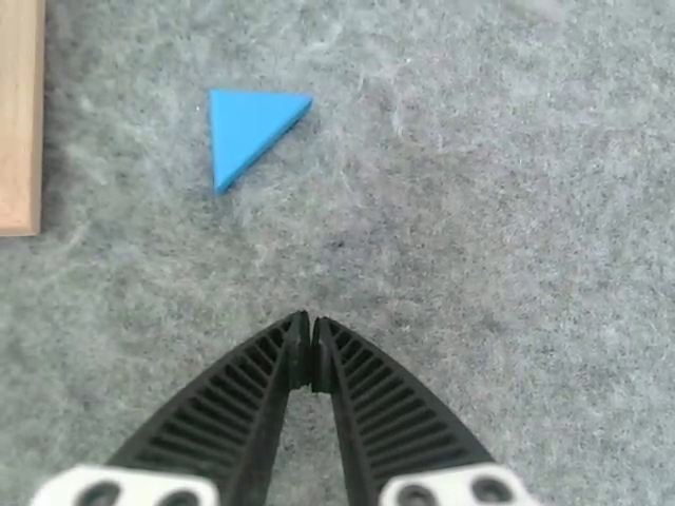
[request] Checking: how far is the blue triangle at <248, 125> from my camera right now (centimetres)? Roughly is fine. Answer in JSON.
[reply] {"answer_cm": 16}
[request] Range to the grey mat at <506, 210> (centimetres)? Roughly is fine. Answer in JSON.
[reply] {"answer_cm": 19}
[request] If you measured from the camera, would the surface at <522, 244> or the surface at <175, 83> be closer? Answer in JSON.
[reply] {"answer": "surface at <175, 83>"}
